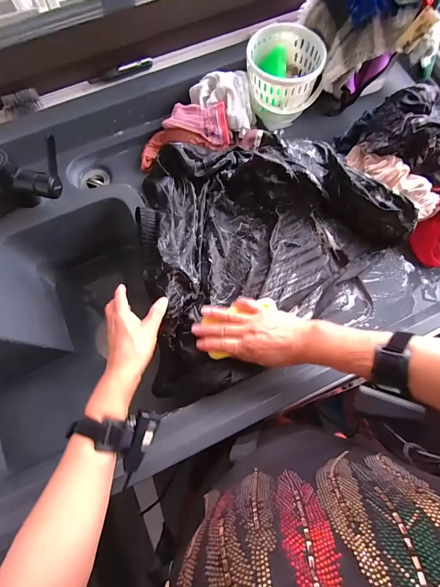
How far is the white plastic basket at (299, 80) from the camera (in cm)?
55.1
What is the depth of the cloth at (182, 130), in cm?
55.9
